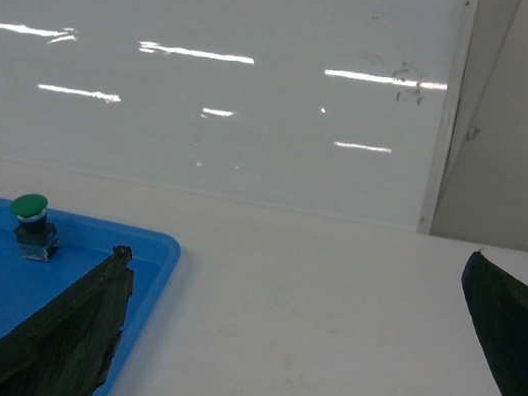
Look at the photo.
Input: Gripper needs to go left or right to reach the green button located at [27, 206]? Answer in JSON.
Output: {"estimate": "left"}
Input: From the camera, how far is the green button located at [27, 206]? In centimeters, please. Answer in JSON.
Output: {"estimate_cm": 44.0}
